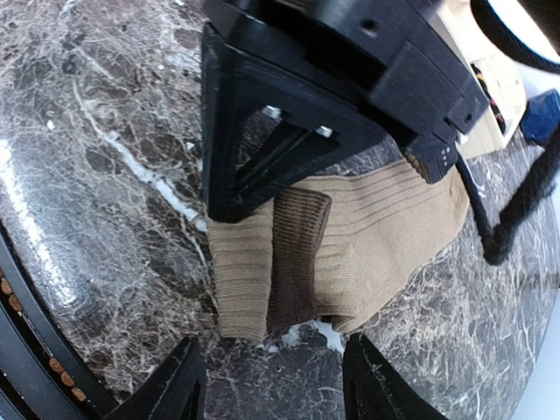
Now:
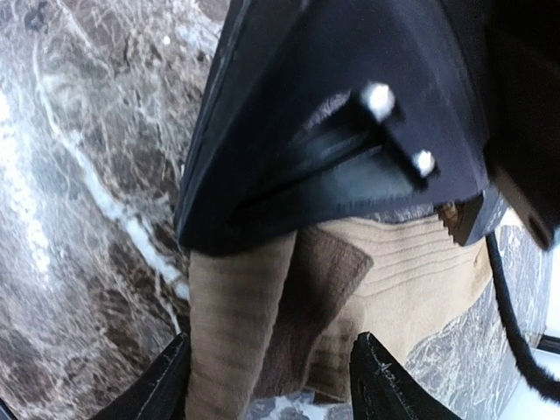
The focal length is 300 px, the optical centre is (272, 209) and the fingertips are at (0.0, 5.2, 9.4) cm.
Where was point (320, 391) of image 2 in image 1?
[331, 313]
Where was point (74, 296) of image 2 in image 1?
[125, 239]
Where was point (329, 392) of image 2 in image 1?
[338, 311]
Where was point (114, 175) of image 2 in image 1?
[143, 154]
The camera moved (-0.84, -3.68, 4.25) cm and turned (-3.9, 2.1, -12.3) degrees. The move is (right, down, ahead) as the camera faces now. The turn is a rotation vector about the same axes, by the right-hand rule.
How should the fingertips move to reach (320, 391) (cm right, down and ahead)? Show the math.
In image 1: (331, 313)
Lens distortion: too large to triangulate
Depth ≈ 11.3 cm
Right of the camera ≈ 2.1 cm
Down from the camera ≈ 7.9 cm
Offset = (right, down, depth) − fingertips = (2.1, 7.9, 11.3) − (0.0, 5.2, 9.4) = (2.1, 2.7, 1.9) cm
Is that point where the fingertips would close? no
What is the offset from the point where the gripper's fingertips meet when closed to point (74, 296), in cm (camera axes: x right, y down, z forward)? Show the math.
In image 1: (125, 239)
Lens distortion: too large to triangulate
Depth ≈ 7.7 cm
Right of the camera ≈ -6.2 cm
Down from the camera ≈ 2.7 cm
Offset = (right, down, depth) − fingertips = (-6.2, 2.7, 7.7) − (0.0, 5.2, 9.4) = (-6.2, -2.5, -1.7) cm
Is that point where the fingertips would close? no
